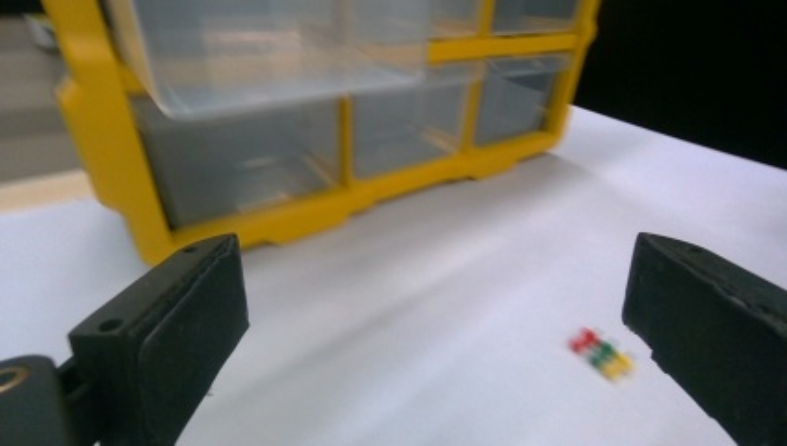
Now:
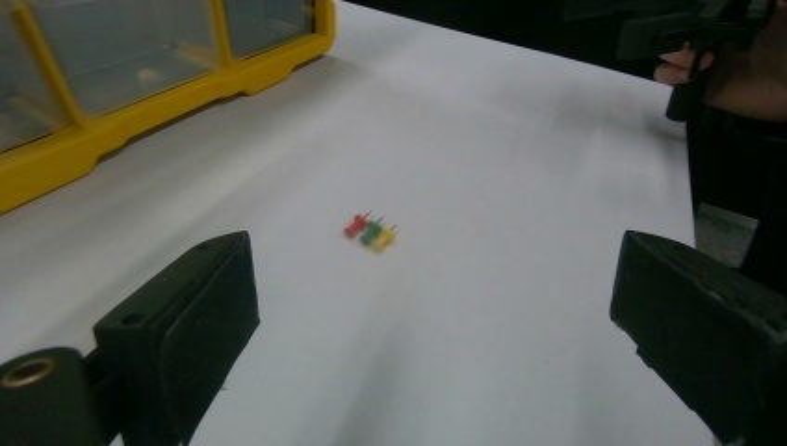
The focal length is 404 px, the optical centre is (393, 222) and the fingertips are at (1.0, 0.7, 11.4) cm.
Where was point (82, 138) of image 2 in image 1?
[345, 196]
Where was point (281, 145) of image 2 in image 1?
[502, 235]
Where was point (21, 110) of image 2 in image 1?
[309, 167]
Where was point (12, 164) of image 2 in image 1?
[294, 209]
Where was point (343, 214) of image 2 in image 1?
[567, 323]
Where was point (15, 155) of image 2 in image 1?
[299, 202]
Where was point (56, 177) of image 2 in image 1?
[319, 225]
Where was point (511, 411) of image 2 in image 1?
out of view
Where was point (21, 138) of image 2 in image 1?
[307, 189]
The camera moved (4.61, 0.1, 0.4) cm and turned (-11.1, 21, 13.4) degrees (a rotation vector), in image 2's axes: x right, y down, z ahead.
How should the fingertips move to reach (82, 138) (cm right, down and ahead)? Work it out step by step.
Match in image 1: (345, 196)
Lens distortion: small
Corrected for the turn = (345, 196) rotated by (11.1, -21, -13.4) degrees = (161, 140)
Shift in x = 161 - 82 = 79 px
Pixels from centre = 161 - 393 = -232 px
Depth = (focal length * move right - pixels from centre * move ahead) / shift = (404 * 4.61 - (-232) * 0.4) / 79 = (1862.44 - (-92.8)) / 79 = 1955.24 / 79 = 24.7 cm
Right of the camera: about -19.3 cm
Down from the camera: about -5.2 cm
From the fingertips = (right, down, depth) - fingertips = (-19.3, -5.2, 24.7) - (1.0, 0.7, 11.4) = (-20.3, -5.9, 13.3) cm
Between the fingers? no
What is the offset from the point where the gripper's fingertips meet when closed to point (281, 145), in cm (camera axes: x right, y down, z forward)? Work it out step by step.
Match in image 1: (502, 235)
Lens distortion: small
Corrected for the turn = (502, 235) rotated by (11.1, -21, -13.4) degrees = (343, 149)
Shift in x = 343 - 281 = 62 px
Pixels from centre = 343 - 393 = -50 px
Depth = (focal length * move right - pixels from centre * move ahead) / shift = (404 * 4.61 - (-50) * 0.4) / 62 = (1862.44 - (-20)) / 62 = 1882.44 / 62 = 30.4 cm
Right of the camera = (x - centre x) * depth / focal length = (281 - 393) * 30.4 / 404 = -8.4 cm
Down from the camera = (y - centre y) * depth / focal length = (145 - 222) * 30.4 / 404 = -5.8 cm
From the fingertips = (right, down, depth) - fingertips = (-8.4, -5.8, 30.4) - (1.0, 0.7, 11.4) = (-9.4, -6.5, 19.0) cm
Between the fingers? no
